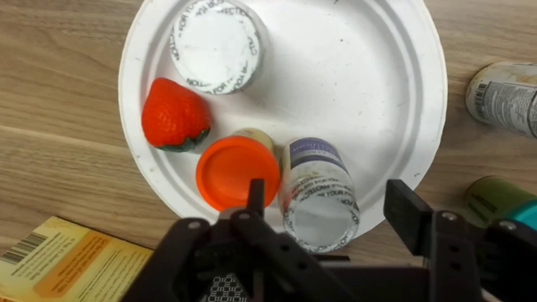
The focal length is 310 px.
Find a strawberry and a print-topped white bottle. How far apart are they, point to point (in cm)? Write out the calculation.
Strawberry: at (176, 114), depth ≈ 18.2 cm
Print-topped white bottle: at (319, 210), depth ≈ 15.3 cm
Gap in the image plane ≈ 9.5 cm
Depth gap = 18.2 - 15.3 = 2.9 cm
Total distance = √(gap in the image plane² + depth gap²) = √(9.5² + 2.9²) = 9.9 cm
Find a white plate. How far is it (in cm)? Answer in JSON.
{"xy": [357, 95], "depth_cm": 21.6}
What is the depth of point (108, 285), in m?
0.225
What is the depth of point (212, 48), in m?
0.133
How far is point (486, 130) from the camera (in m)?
0.223
